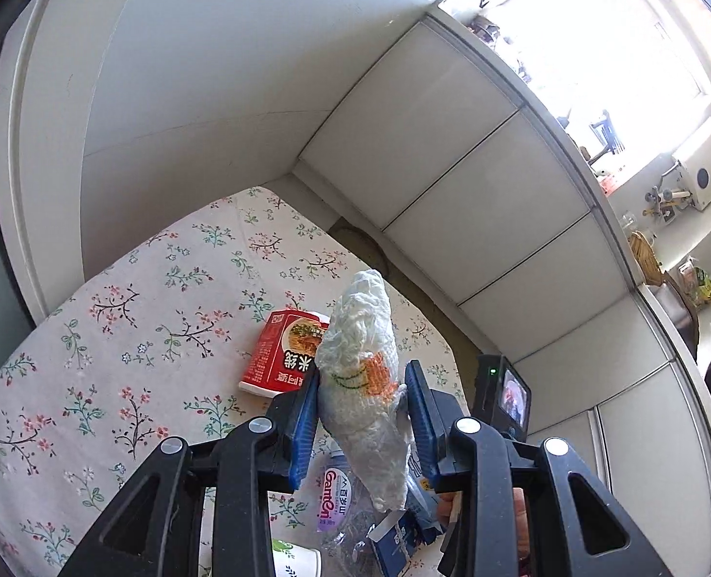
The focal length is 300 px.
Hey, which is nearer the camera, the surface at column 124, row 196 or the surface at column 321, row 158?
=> the surface at column 124, row 196
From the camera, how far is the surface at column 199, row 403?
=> about 22.5 centimeters
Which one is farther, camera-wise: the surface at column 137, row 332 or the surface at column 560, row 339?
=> the surface at column 560, row 339
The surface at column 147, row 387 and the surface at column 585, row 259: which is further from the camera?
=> the surface at column 585, row 259
